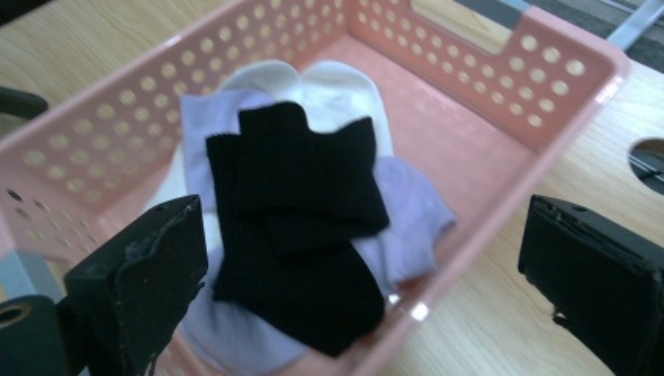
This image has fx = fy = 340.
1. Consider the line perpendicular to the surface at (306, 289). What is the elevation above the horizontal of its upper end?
74 degrees
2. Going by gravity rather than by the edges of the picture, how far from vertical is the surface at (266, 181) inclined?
87 degrees
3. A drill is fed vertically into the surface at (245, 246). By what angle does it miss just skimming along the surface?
82 degrees
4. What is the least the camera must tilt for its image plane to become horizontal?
27 degrees
